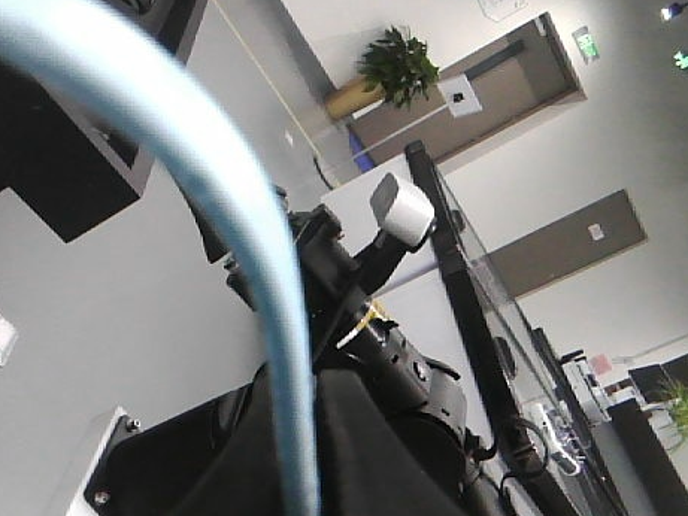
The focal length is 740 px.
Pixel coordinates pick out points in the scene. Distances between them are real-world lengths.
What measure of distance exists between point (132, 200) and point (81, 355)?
132.9cm

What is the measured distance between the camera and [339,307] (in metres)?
0.460

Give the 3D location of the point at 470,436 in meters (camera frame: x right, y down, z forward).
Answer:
(0.078, 0.110, 0.466)

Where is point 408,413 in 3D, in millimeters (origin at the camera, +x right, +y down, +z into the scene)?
(38, 94, 452)

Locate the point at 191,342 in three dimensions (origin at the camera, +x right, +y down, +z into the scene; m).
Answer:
(-0.510, 0.284, 2.458)

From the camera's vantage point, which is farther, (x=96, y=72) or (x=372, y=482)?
(x=372, y=482)

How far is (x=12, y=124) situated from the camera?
2.243 ft

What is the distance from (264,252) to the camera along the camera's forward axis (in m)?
0.074

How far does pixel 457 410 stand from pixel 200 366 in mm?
2057

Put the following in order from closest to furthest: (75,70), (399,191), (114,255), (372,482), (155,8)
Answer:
(75,70), (372,482), (399,191), (155,8), (114,255)

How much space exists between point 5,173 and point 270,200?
0.723m

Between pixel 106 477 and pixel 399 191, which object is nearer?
pixel 399 191

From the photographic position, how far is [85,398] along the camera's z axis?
1.854 m

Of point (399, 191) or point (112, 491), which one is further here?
point (112, 491)

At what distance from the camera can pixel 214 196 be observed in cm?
6.9

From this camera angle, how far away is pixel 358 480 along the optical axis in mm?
85

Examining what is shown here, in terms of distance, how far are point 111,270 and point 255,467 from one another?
2.292 metres

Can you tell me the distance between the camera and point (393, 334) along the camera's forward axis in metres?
0.477

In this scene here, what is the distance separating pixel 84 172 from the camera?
0.715 m

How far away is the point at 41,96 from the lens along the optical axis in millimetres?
665

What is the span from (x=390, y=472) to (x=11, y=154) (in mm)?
711

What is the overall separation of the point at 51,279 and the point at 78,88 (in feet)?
6.743

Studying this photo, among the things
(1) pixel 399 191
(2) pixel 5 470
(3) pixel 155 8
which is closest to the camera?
(1) pixel 399 191
